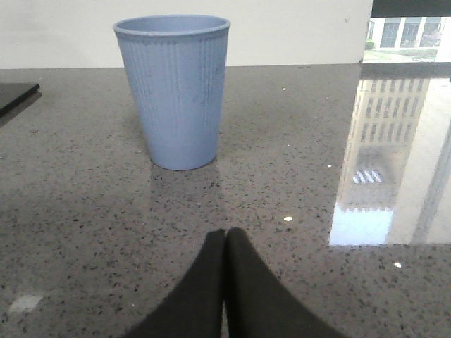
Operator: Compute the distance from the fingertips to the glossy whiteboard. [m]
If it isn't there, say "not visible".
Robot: not visible
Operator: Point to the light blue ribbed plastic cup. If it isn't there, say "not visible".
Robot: <175, 87>
